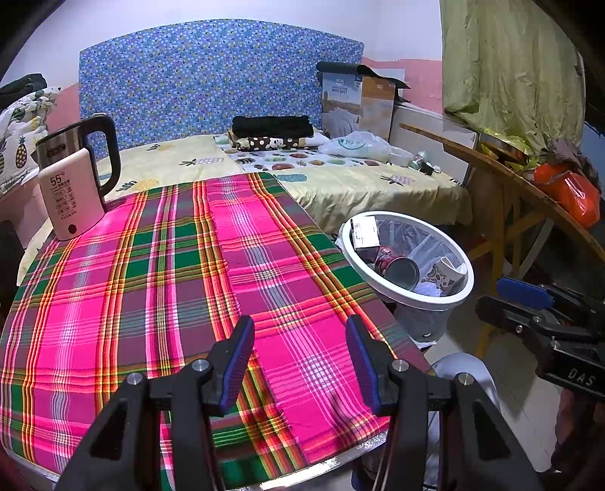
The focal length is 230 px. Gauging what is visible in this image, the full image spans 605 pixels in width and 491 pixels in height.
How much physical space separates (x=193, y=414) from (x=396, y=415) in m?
0.060

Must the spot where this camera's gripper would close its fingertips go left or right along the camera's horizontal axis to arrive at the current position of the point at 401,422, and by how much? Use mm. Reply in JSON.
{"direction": "right", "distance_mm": 29}

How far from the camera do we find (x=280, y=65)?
1.098m

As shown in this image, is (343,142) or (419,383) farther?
(343,142)

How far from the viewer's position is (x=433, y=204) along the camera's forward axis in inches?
34.27

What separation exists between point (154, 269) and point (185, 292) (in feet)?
0.224

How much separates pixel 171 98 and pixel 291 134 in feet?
2.599

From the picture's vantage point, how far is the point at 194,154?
979mm

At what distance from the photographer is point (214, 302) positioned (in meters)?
0.241

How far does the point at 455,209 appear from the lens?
927 mm

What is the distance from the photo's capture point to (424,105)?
3.416 feet

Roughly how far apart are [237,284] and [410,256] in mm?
372

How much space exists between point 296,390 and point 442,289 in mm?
289

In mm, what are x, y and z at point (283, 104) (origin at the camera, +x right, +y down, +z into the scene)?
(-105, -1036, 1289)

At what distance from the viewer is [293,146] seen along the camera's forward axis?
1120 mm

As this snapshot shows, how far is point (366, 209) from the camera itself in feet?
2.517

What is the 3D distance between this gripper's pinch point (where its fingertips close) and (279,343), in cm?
9.3

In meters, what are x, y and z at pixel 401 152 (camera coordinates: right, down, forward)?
(0.602, -0.633, 1.164)

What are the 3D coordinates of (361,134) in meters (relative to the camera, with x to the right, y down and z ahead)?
(0.343, -0.693, 1.116)

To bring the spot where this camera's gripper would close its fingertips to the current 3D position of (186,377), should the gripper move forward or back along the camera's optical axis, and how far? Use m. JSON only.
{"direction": "back", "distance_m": 0.064}

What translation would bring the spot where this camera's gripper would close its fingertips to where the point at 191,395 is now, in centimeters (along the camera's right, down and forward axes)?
(-3.4, 0.8, -7.1)

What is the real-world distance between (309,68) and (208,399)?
1.738 meters

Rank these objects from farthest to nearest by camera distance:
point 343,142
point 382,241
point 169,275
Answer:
1. point 343,142
2. point 382,241
3. point 169,275

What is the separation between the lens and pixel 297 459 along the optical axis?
124 millimetres

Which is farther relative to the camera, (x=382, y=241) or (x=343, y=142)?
(x=343, y=142)

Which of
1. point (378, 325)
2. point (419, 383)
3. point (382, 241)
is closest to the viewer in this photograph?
point (419, 383)

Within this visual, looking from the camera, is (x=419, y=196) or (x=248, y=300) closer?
(x=248, y=300)
